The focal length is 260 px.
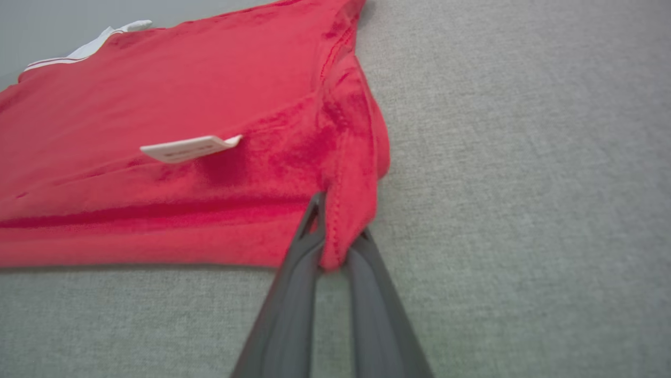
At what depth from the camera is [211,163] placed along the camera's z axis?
140 millimetres

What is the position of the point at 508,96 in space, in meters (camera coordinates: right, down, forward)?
(0.091, -0.049, 0.136)

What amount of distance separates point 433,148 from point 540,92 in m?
0.067

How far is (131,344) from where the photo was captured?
106mm

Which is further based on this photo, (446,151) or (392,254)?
(446,151)

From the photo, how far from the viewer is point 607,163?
0.352ft

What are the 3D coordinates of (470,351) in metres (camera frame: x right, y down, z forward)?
(0.047, 0.056, 0.084)

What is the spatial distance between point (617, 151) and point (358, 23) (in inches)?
7.11

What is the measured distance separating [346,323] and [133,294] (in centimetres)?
10.2

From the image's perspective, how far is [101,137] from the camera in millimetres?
181

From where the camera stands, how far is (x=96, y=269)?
5.19 inches

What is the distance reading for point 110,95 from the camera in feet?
0.704

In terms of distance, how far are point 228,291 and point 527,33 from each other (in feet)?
0.747

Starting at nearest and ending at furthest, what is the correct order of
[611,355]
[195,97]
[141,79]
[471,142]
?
[611,355], [471,142], [195,97], [141,79]

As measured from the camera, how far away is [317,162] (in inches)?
4.83

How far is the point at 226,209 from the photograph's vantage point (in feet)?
0.432

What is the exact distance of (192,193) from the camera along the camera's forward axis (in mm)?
135

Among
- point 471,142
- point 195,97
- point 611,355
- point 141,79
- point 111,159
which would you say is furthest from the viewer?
point 141,79

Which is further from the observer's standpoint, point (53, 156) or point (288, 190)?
point (53, 156)

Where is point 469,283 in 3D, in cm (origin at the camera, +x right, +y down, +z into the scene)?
(5.1, 3.6, 9.4)

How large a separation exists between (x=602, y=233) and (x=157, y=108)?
0.261 metres

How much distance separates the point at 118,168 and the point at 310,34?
158 millimetres
